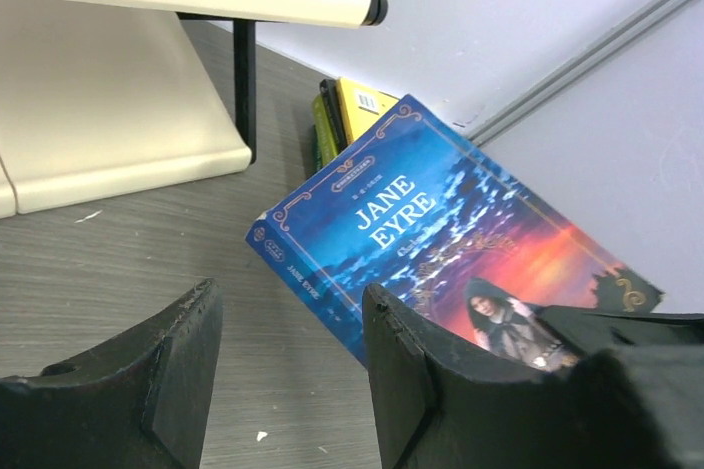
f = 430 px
Aligning the TCP with the yellow book seen at (x=364, y=102) requires a shift to the right.
Projected onto the approach axis, the distance from the fingertips to the yellow book seen at (x=364, y=102) comes to 37.0 cm.
